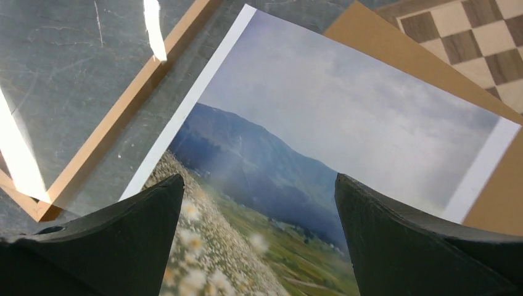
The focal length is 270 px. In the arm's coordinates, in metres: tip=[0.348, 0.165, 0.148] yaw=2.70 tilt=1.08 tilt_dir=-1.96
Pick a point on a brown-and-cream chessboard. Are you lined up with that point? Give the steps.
Brown-and-cream chessboard: pixel (469, 30)
Going straight down, the gripper lands at: (272, 189)
Gap right in the picture ≈ 0.196 m
Gap up in the picture ≈ 0.151 m
Picture right, in the arm's axes = (cos(yaw), sin(yaw)) = (cos(2.70), sin(2.70)) = (-0.904, 0.427)
Picture up, in the arm's axes = (-sin(yaw), cos(yaw)) = (-0.427, -0.904)
Move = gap right · picture right + gap up · picture up = 0.196 · (-0.904, 0.427) + 0.151 · (-0.427, -0.904) = (-0.242, -0.053) m
New position = tip + move = (0.348, 0.165) + (-0.242, -0.053) = (0.106, 0.112) m
Distance to move = √((-0.242)² + (-0.053)²) = 0.248 m
Lined up (within 0.02 m)? 0.248 ≥ 0.02, so no
